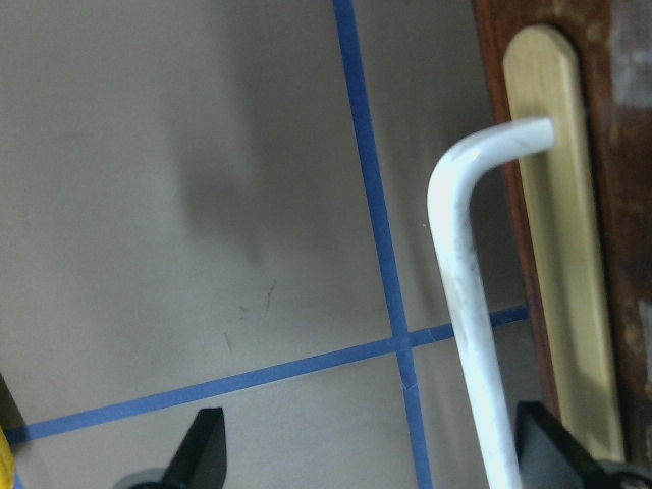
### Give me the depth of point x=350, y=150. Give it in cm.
Roughly 25.7 centimetres.

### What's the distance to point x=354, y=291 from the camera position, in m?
Point x=354, y=291 sits about 0.278 metres away.

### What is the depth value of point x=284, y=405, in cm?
Its depth is about 28.9 centimetres.

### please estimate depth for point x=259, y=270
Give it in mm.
266 millimetres from the camera.

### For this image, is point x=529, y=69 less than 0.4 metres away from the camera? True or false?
True.

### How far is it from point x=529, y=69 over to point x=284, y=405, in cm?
Just about 22.8 centimetres.

